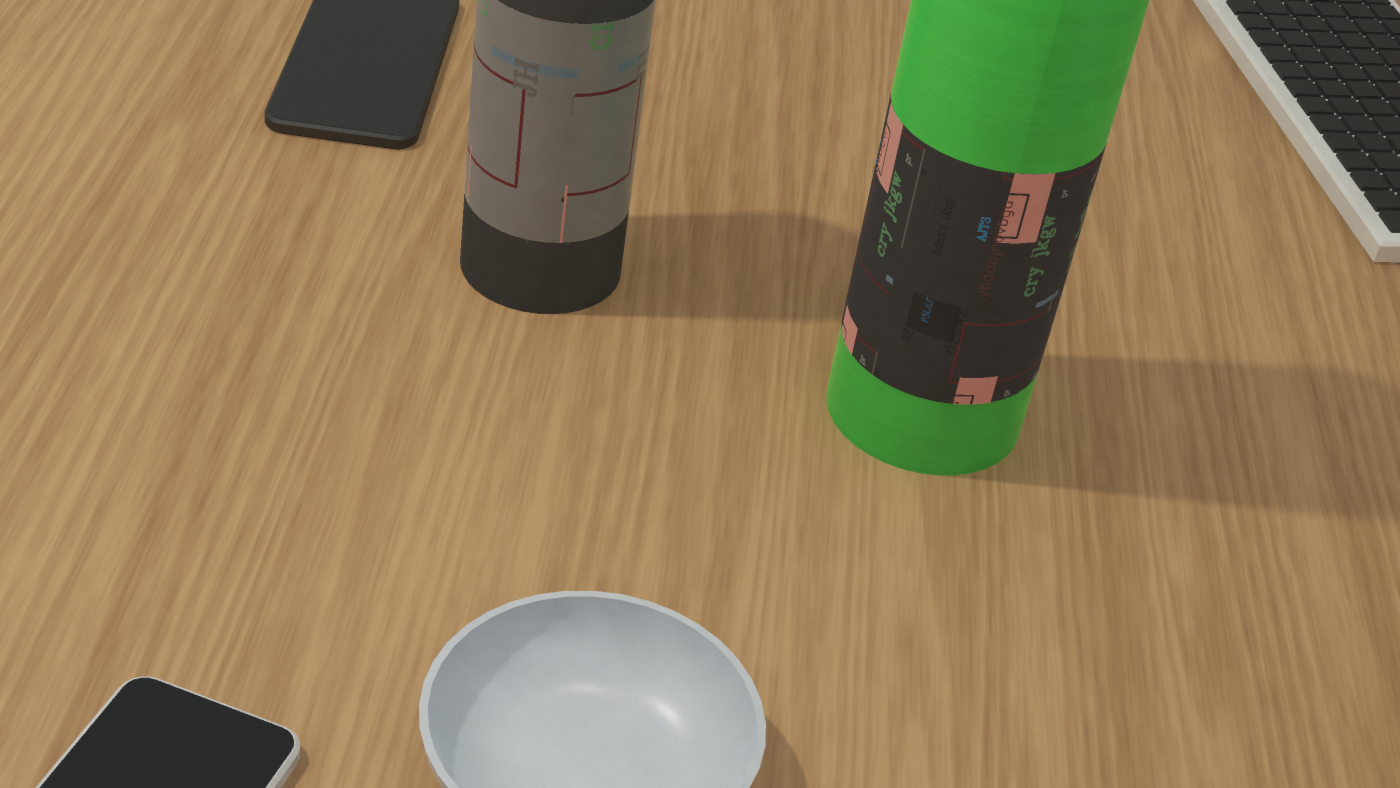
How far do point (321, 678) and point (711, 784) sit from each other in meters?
0.15

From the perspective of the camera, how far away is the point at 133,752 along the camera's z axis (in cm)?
68.4

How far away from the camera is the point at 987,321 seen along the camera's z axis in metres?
0.81

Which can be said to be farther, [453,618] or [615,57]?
[615,57]

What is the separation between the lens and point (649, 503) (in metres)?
0.83

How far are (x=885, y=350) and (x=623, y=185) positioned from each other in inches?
5.80

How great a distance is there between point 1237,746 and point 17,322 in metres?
0.54

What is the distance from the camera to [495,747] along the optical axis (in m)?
0.71

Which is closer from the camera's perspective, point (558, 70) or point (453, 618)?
point (453, 618)

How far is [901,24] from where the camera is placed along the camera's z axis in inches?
46.46

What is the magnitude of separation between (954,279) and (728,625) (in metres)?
0.17

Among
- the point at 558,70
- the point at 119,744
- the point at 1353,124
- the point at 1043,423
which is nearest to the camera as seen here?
the point at 119,744

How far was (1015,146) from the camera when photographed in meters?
0.76

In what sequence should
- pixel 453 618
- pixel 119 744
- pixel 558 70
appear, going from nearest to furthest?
pixel 119 744 < pixel 453 618 < pixel 558 70

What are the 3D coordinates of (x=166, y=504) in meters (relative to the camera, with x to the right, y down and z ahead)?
(-0.210, 0.044, 0.791)

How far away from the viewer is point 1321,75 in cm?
116.2

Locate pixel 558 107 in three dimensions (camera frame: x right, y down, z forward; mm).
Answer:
(-60, -121, 849)

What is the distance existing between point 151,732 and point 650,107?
19.41 inches

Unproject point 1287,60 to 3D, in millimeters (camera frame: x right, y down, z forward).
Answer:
(343, -195, 1171)

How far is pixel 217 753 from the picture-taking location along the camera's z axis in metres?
0.69

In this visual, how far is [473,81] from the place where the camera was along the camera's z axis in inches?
34.39

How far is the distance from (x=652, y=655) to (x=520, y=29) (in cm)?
27.0
